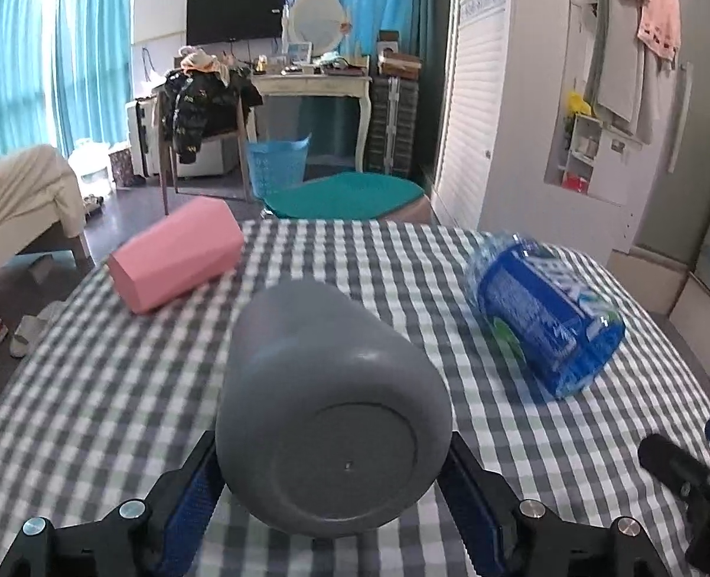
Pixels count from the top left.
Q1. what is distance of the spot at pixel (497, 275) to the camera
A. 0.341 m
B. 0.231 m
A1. B

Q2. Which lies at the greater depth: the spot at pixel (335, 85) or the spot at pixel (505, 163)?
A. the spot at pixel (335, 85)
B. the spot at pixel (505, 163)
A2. A

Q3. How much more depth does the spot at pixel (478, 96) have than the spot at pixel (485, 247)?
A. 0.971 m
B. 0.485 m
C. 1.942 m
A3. A

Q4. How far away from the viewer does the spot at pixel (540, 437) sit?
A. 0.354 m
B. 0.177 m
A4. B

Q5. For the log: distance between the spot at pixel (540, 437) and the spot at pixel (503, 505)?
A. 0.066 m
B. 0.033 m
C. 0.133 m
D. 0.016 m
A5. C

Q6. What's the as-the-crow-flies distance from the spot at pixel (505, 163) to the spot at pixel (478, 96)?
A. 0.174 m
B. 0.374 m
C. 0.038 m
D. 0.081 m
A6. B

